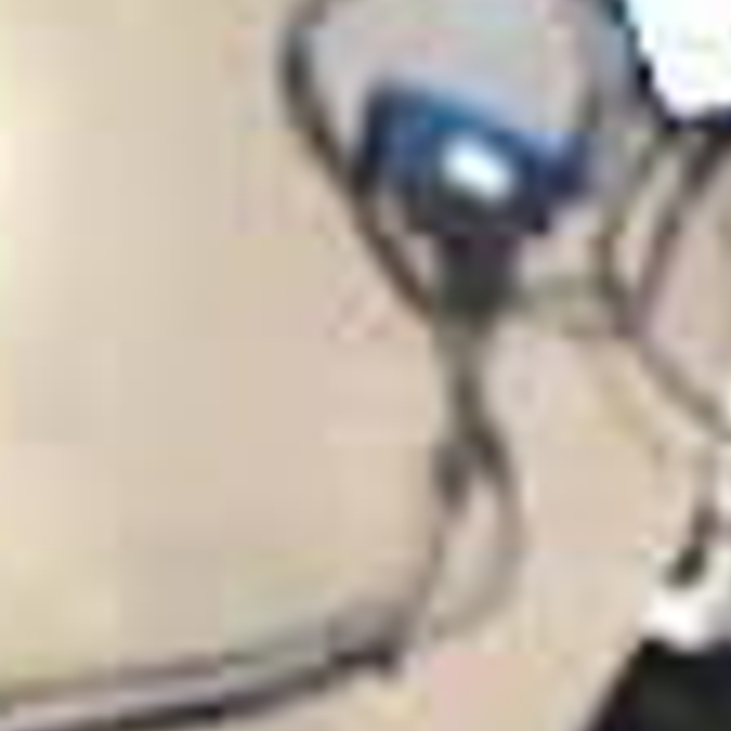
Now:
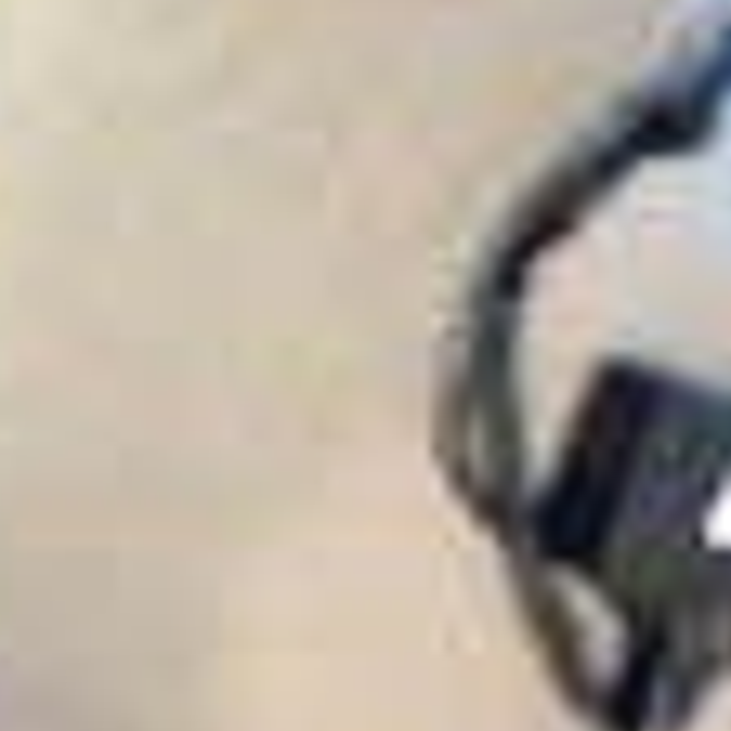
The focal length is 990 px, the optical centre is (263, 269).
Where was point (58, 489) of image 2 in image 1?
[113, 92]
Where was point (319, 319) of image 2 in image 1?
[207, 37]
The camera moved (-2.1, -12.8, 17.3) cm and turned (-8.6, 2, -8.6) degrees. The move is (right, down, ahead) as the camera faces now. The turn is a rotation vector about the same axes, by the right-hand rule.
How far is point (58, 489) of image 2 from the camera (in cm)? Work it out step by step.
In image 1: (113, 92)
Lens distortion: small
Corrected for the turn = (113, 92) rotated by (8.6, -2, 8.6) degrees = (112, -92)
Disparity in y = -92 - 489 = -581 px
Pixels from centre = -92 - 269 = -361 px
Depth = (focal length · move down - pixels from centre · move ahead) / disparity = (990 · (-12.8) - (-361) · 17.3) / (-581) = (-12672 - (-6245.3)) / (-581) = -6426.7 / (-581) = 11.1 cm
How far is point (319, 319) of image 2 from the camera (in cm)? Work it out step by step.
In image 1: (207, 37)
Lens distortion: small
Corrected for the turn = (207, 37) rotated by (8.6, -2, 8.6) degrees = (217, -136)
Disparity in y = -136 - 319 = -455 px
Pixels from centre = -136 - 269 = -405 px
Depth = (focal length · move down - pixels from centre · move ahead) / disparity = (990 · (-12.8) - (-405) · 17.3) / (-455) = (-12672 - (-7006.5)) / (-455) = -5665.5 / (-455) = 12.5 cm
